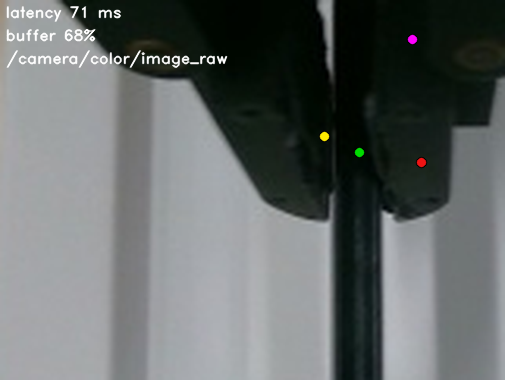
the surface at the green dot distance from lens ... 96 mm
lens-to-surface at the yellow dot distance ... 94 mm
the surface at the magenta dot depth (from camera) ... 76 mm
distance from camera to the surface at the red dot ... 89 mm
